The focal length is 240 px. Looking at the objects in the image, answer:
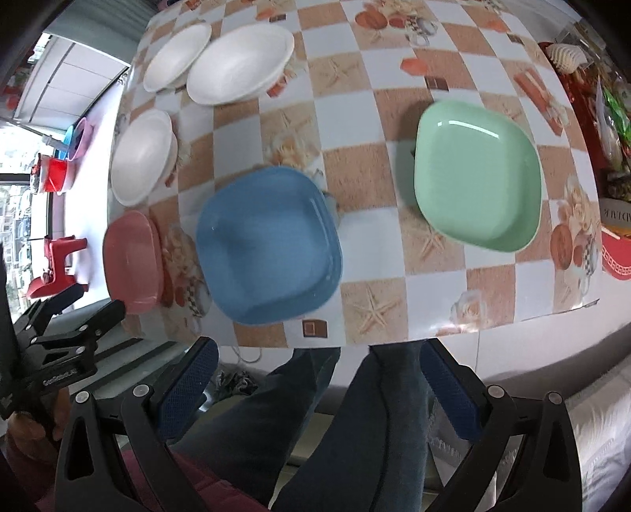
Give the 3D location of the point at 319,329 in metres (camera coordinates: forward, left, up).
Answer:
(0.264, -0.001, -0.068)

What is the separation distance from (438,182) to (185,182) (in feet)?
1.03

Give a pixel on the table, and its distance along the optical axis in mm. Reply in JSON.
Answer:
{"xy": [394, 130], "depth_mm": 218}

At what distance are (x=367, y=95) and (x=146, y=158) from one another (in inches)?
13.40

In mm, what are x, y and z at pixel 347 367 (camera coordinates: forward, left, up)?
(942, -121, -412)

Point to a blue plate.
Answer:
[268, 244]

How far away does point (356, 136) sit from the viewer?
9.01 inches

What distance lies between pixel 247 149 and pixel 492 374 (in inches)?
48.61

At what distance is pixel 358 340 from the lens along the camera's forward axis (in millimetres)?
255

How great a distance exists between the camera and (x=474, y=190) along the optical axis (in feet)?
0.68

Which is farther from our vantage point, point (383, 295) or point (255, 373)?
point (255, 373)

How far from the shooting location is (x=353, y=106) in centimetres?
22.4

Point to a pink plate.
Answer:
(133, 261)

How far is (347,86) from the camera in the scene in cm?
22.2

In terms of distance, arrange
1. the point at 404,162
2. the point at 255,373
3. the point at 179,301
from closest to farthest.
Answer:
the point at 404,162, the point at 179,301, the point at 255,373

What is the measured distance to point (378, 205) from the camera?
0.23m

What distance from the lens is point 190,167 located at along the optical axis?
0.28m

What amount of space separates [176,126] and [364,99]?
0.899 feet

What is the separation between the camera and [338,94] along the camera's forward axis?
8.86 inches

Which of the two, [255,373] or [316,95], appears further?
[255,373]

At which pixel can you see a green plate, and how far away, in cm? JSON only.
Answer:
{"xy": [475, 173], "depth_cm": 20.6}
